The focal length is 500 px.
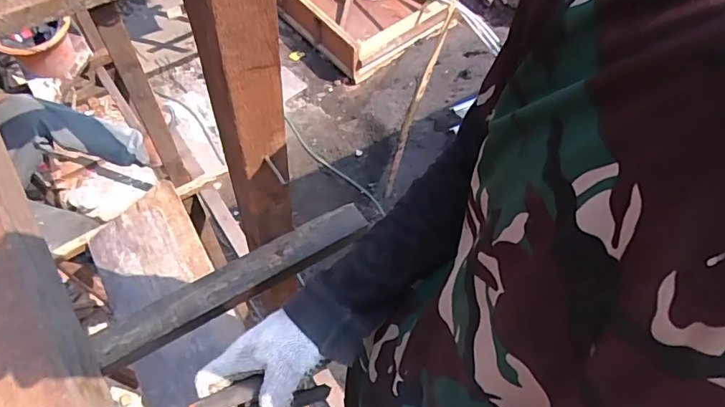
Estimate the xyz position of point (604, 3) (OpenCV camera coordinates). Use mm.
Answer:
(106, -87, 217)

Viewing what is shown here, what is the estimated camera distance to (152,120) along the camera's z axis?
52.40 inches

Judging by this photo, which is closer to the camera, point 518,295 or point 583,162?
point 583,162

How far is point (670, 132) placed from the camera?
0.181 meters

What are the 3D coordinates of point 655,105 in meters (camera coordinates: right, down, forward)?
(0.112, -0.037, 0.190)

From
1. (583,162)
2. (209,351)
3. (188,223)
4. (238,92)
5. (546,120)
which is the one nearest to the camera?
(583,162)

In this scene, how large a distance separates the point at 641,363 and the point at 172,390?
50.64 inches

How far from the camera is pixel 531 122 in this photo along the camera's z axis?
25.2cm

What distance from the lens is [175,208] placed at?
149.5 cm

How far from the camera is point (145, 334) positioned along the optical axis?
1.961 ft

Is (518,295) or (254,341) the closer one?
(518,295)

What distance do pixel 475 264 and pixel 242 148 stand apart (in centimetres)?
28.0

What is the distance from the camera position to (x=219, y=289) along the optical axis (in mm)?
635

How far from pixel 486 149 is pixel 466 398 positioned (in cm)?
16.2

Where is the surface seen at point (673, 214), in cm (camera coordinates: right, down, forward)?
(10.9, 0.4, 17.4)

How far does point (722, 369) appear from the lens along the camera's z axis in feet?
0.514

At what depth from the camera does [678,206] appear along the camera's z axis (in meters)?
0.173

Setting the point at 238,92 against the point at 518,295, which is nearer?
the point at 518,295

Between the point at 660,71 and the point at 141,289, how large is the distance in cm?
140.2

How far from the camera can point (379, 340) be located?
0.496 m

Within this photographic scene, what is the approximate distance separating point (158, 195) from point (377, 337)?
1197 mm

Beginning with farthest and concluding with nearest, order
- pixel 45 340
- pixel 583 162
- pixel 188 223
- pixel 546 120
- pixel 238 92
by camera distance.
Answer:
pixel 188 223 > pixel 45 340 > pixel 238 92 > pixel 546 120 > pixel 583 162

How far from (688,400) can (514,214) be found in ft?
0.370
